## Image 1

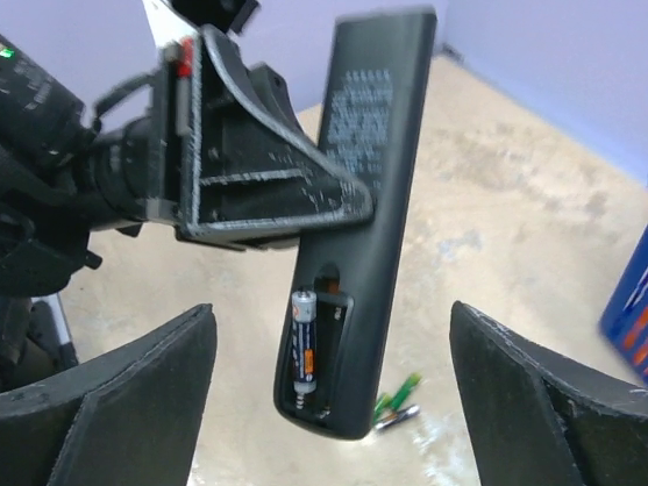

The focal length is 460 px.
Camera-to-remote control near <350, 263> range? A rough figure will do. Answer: About 187 millimeters
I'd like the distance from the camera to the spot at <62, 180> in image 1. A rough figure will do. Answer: About 258 millimeters
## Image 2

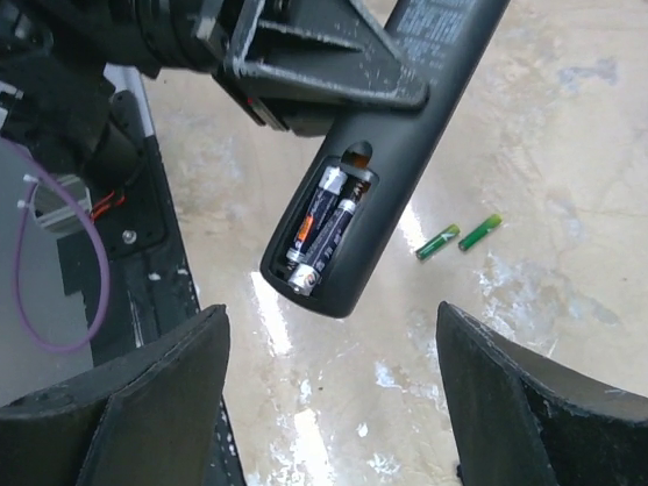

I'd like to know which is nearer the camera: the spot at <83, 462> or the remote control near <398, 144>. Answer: The spot at <83, 462>
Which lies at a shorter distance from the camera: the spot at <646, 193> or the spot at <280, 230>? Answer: The spot at <280, 230>
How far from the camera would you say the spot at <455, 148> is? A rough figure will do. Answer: About 445 millimeters
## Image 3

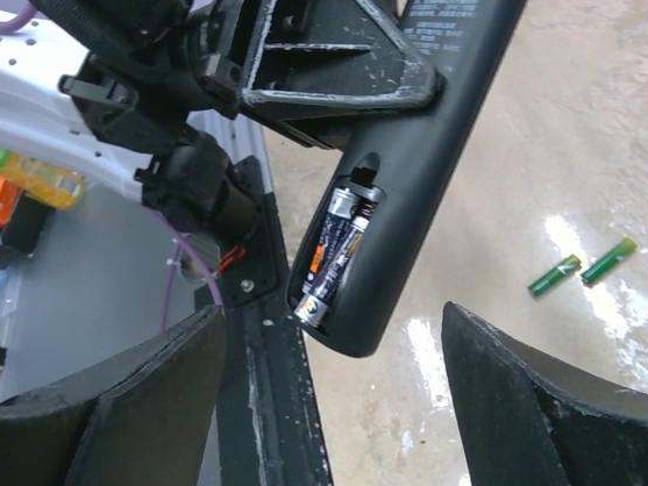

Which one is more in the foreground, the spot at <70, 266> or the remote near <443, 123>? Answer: The remote near <443, 123>
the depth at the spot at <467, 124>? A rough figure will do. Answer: About 154 millimeters
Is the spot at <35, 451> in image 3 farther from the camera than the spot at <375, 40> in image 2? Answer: Nope
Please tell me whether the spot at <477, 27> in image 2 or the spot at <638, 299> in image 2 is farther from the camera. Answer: The spot at <638, 299> in image 2
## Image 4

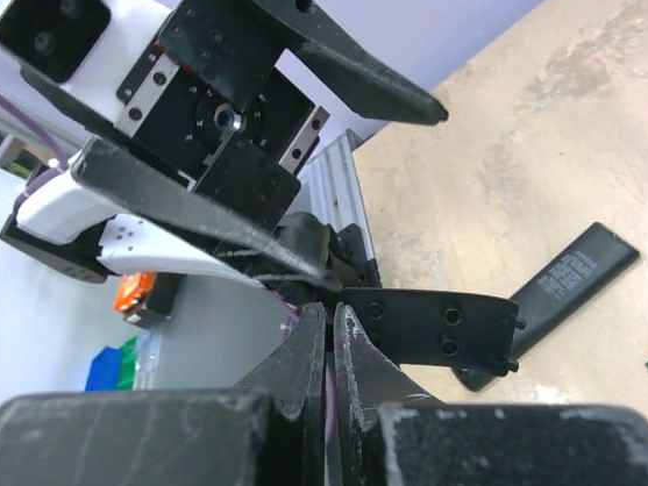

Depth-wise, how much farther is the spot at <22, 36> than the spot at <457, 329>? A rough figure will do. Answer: About 38 millimeters
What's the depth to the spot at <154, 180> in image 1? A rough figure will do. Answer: About 210 millimeters
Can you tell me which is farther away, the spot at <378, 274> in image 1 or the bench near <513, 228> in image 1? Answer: The bench near <513, 228> in image 1
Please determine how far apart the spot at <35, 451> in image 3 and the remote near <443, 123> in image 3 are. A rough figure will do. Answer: About 138 millimeters
